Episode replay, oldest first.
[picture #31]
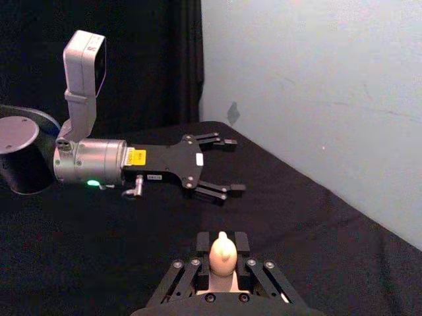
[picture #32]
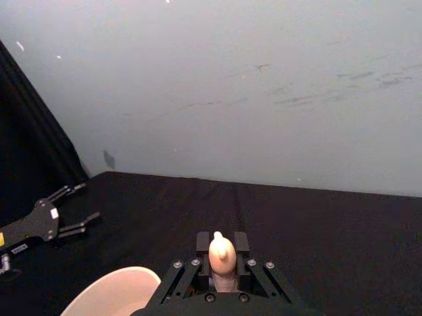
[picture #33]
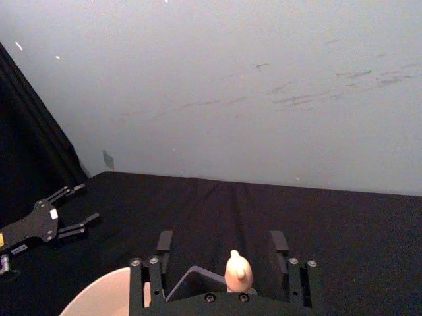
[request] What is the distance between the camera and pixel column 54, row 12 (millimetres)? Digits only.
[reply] 591
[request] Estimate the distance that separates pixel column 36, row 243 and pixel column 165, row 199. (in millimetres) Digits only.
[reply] 265
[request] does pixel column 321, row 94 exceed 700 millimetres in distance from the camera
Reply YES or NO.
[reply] NO
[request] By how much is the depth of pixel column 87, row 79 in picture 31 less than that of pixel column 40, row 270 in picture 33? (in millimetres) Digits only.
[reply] 288
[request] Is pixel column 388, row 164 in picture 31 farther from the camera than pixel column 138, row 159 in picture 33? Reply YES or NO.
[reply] NO
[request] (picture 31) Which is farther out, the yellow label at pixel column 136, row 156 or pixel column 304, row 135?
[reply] pixel column 304, row 135
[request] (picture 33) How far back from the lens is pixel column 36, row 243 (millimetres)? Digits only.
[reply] 362
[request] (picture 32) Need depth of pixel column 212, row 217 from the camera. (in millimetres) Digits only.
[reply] 464
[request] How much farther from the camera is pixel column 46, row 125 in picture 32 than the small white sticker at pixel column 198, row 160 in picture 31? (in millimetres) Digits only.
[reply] 567
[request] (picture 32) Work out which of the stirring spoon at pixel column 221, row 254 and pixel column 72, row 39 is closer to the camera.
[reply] stirring spoon at pixel column 221, row 254
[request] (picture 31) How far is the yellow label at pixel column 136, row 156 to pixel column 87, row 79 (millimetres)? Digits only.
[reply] 126
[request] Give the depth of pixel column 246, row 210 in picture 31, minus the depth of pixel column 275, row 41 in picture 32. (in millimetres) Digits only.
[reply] 95
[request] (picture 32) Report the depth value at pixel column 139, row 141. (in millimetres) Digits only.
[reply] 686
